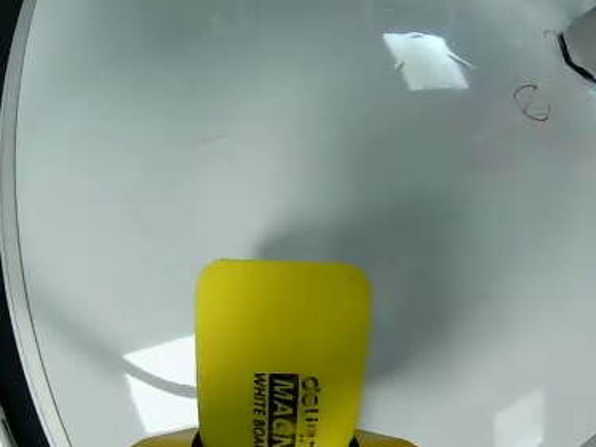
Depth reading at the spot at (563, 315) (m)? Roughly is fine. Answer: 0.16 m
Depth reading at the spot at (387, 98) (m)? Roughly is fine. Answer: 0.17 m
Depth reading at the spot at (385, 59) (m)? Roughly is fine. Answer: 0.18 m
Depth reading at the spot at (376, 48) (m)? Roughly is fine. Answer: 0.18 m
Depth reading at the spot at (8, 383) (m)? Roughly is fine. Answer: 0.13 m
